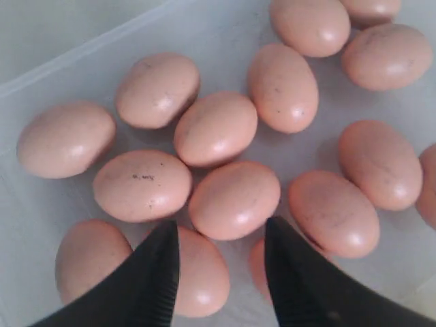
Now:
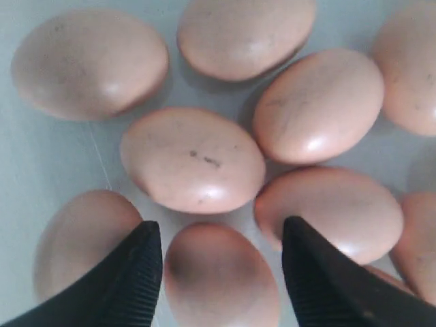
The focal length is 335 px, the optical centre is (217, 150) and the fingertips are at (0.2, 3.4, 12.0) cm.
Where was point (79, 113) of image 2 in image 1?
[62, 172]
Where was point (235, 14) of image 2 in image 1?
[141, 85]
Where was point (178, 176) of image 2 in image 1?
[128, 192]
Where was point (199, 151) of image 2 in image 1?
[138, 173]
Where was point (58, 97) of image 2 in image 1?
[47, 163]
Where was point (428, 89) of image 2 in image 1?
[278, 97]
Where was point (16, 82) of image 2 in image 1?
[20, 160]
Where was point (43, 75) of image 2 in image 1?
[37, 152]
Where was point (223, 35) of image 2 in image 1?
[137, 100]
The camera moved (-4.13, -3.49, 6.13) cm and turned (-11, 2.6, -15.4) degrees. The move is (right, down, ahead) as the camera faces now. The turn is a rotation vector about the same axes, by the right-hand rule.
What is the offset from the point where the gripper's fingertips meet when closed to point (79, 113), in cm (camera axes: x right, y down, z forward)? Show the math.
Same point in image 1: (62, 172)
Lens distortion: small
With the camera's turn undone = (62, 172) rotated by (11, -2.6, 15.4) degrees = (49, 62)
Disparity in y = 62 − 113 = -51 px
Pixels from centre = 62 − 150 = -88 px
Depth = (focal length × move down − pixels from centre × move ahead) / disparity = (335 × (-3.49) − (-88) × 6.13) / (-51) = (-1169.15 − (-539.44)) / (-51) = -629.71 / (-51) = 12.3 cm
Right of the camera = (x − centre x) × depth / focal length = (79 − 217) × 12.3 / 335 = -5.1 cm
Down from the camera = (y − centre y) × depth / focal length = (113 − 150) × 12.3 / 335 = -1.4 cm
From the fingertips = (right, down, depth) − fingertips = (-5.1, -1.4, 12.3) − (0.2, 3.4, 12.0) = (-5.3, -4.8, 0.3) cm
Is that point where the fingertips would close? no
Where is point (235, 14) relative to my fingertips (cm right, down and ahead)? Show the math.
Same point in image 1: (141, 85)
Lens distortion: small
With the camera's turn undone = (141, 85) rotated by (11, -2.6, 15.4) degrees = (150, -7)
Disparity in x = 150 − 235 = -85 px
Pixels from centre = 150 − 217 = -67 px
Depth = (focal length × move right − pixels from centre × move ahead) / disparity = (335 × (-4.13) − (-67) × 6.13) / (-85) = (-1383.55 − (-410.71)) / (-85) = -972.84 / (-85) = 11.4 cm
Right of the camera = (x − centre x) × depth / focal length = (235 − 217) × 11.4 / 335 = 0.6 cm
Down from the camera = (y − centre y) × depth / focal length = (14 − 150) × 11.4 / 335 = -4.6 cm
From the fingertips = (right, down, depth) − fingertips = (0.6, -4.6, 11.4) − (0.2, 3.4, 12.0) = (0.4, -8.0, -0.6) cm
Is that point where the fingertips would close? no
